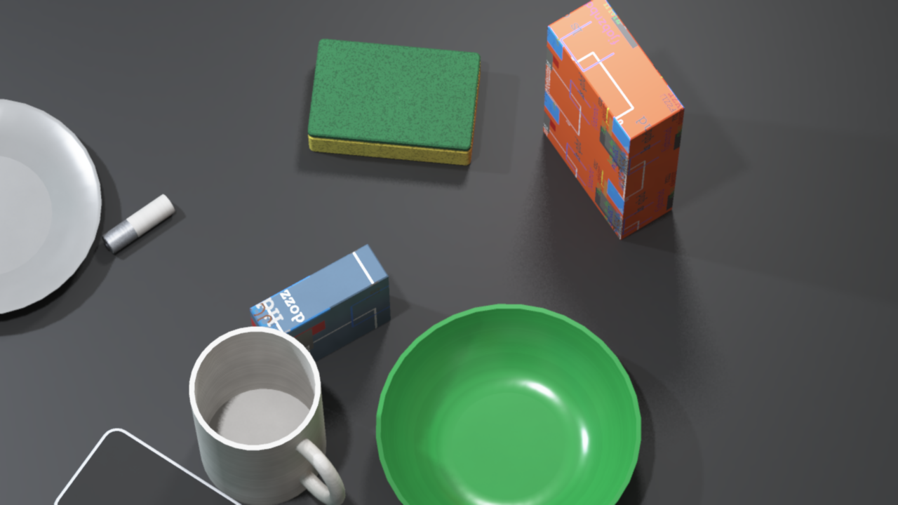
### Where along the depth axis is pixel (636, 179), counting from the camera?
about 2.55 meters

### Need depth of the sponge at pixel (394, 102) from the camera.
about 2.64 meters

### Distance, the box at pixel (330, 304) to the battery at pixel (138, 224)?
about 0.17 meters

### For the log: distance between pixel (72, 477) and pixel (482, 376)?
about 0.27 meters

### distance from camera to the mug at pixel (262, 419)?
about 2.58 meters

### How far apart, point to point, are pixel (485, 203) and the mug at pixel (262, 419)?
about 0.21 meters

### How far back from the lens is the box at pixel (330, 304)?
about 2.53 meters

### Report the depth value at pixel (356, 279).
about 2.54 meters

